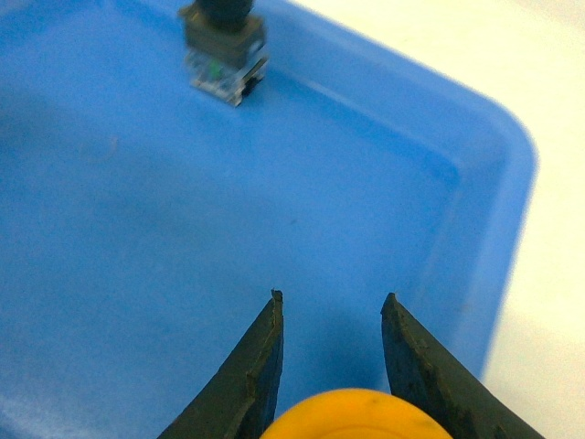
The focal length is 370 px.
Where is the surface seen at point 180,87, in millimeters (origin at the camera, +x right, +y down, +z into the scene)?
(-65, -81, 205)

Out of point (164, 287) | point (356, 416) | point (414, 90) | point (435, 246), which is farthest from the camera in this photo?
point (414, 90)

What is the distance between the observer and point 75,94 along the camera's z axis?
193 millimetres

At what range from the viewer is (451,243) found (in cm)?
17.7

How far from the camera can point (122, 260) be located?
15.4 cm

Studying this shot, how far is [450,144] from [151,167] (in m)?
0.162

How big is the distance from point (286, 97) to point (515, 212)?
134mm

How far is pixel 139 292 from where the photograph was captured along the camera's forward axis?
5.88 inches

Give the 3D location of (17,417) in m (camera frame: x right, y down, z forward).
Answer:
(-0.091, 0.060, 0.121)

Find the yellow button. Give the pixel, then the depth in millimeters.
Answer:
(352, 416), 63 millimeters

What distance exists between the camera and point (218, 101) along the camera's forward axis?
8.05 inches

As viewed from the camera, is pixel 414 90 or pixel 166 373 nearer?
pixel 166 373

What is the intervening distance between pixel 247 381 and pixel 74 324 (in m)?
0.103

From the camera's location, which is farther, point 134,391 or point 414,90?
point 414,90

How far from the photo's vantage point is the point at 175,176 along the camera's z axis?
7.01 inches

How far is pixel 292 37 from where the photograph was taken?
21.0 cm

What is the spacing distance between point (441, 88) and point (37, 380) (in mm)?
224

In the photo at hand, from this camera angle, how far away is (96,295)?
146mm
